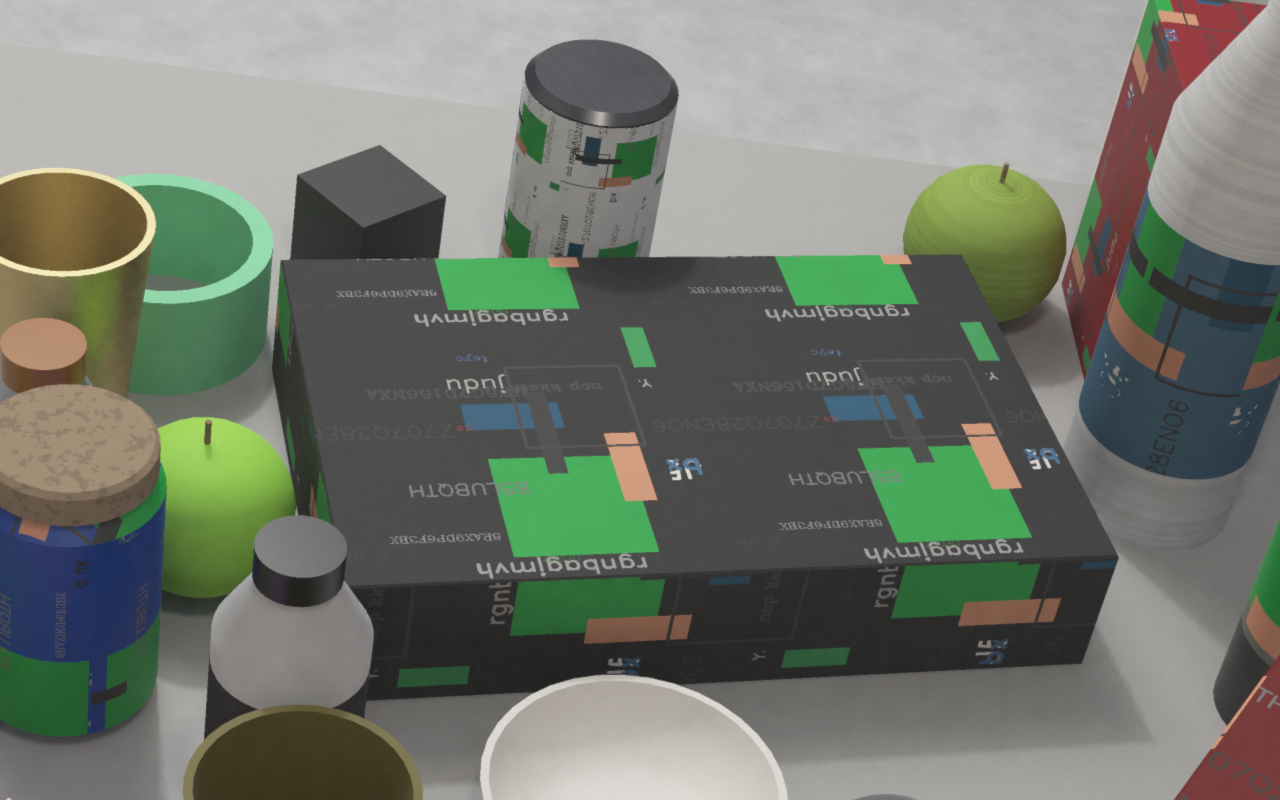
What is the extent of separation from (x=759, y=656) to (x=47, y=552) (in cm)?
27.9

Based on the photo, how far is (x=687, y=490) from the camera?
1.008 meters

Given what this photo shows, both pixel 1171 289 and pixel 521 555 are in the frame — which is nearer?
pixel 521 555

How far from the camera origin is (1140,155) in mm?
1151

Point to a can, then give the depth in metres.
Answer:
[588, 153], 1.099 metres

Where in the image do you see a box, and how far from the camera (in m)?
[680, 470], 1.017 m

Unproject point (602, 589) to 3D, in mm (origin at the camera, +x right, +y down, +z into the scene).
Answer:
(-14, 69, 967)

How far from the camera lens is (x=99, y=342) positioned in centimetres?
100.3

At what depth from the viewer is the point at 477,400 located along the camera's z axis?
103.2cm

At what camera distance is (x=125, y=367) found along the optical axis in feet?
3.374

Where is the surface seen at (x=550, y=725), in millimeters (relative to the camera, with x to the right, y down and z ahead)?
(-32, 118, 957)

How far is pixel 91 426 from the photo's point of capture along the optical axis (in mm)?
897

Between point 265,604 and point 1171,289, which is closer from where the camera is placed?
point 265,604

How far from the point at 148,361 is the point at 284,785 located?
0.277 metres

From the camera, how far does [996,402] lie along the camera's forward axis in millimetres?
1081

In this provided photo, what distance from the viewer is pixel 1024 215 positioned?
3.888 ft

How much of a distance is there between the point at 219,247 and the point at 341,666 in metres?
0.331

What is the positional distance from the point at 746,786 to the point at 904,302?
0.264 m

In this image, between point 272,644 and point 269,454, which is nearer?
point 272,644
